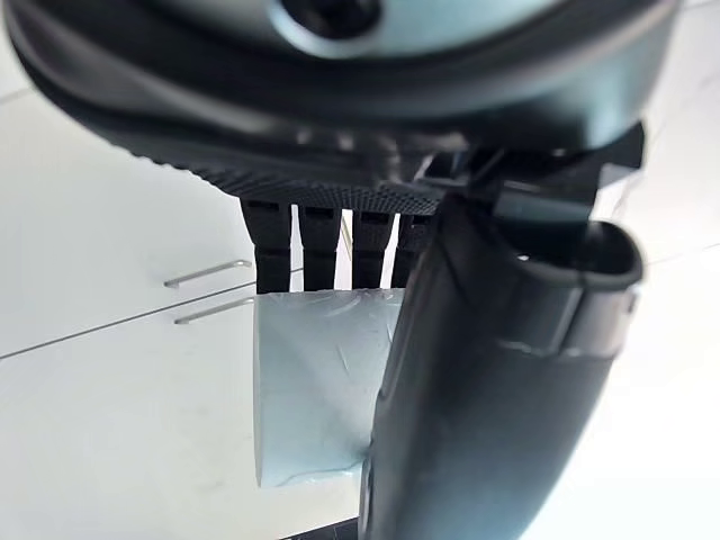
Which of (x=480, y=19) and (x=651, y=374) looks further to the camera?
(x=651, y=374)

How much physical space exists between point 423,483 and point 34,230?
2.619 feet

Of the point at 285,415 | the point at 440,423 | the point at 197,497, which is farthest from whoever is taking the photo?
the point at 197,497

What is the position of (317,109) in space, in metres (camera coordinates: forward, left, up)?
(0.046, 0.008, 0.023)

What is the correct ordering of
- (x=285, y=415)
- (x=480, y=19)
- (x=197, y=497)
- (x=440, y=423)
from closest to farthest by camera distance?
(x=480, y=19) < (x=440, y=423) < (x=285, y=415) < (x=197, y=497)

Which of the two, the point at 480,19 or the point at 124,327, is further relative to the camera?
the point at 124,327

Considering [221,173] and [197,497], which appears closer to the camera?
[221,173]

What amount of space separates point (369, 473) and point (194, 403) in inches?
22.44

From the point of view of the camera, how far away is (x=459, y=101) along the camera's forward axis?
0.148 ft

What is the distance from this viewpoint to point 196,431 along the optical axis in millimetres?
554

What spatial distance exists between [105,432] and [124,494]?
108mm

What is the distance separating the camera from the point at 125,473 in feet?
1.85

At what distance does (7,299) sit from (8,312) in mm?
22

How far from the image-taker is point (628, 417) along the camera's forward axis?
2.102 feet

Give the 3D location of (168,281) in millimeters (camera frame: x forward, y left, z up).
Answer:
(556, 339, 1)

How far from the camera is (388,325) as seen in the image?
0.368ft

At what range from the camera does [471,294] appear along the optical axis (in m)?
0.05

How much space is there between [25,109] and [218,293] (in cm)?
48.4

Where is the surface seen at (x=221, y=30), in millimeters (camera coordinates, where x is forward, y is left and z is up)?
(41, 19, 30)

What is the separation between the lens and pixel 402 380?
0.225 ft

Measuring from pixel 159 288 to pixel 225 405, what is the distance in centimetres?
21.9

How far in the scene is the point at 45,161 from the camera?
1.900 ft

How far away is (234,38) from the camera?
42 millimetres
